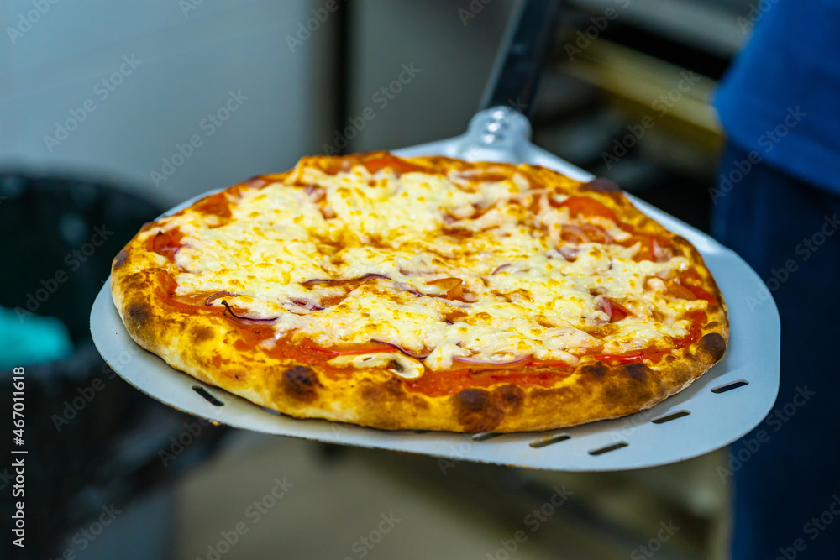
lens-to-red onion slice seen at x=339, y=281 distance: 26.0 inches
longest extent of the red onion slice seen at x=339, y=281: 1.7 inches
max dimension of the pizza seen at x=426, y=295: 12.0 inches
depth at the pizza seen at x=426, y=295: 26.0 inches
